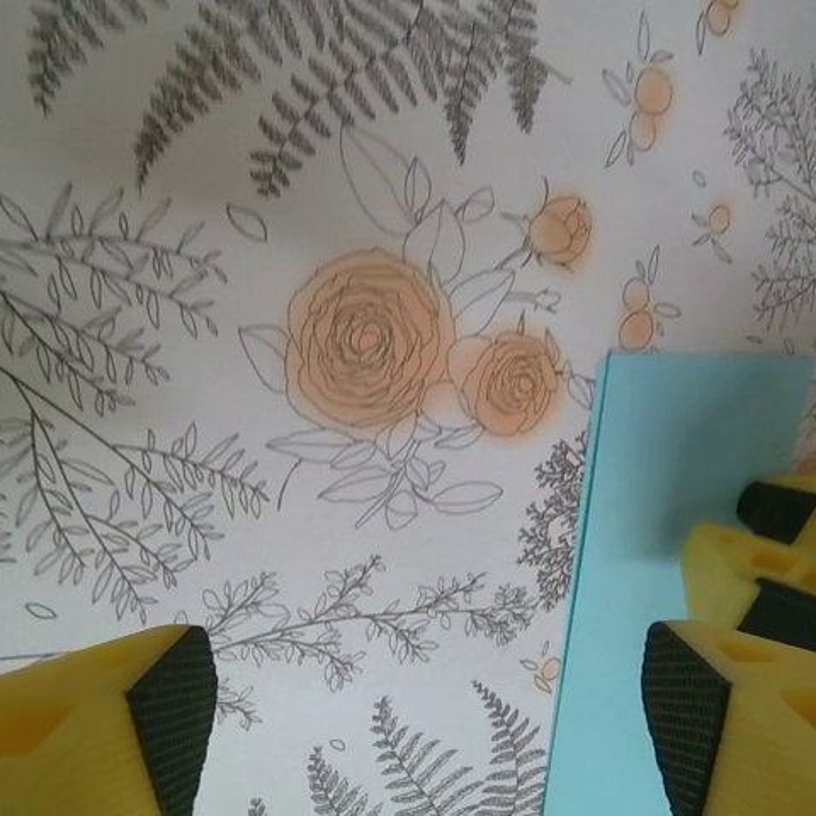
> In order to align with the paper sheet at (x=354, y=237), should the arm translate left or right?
left
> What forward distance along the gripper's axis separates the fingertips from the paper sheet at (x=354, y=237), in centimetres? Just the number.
7
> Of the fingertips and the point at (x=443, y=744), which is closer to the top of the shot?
the fingertips
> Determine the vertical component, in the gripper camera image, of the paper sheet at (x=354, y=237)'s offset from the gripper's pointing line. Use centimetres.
4 up
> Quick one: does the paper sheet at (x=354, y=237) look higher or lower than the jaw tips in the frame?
higher
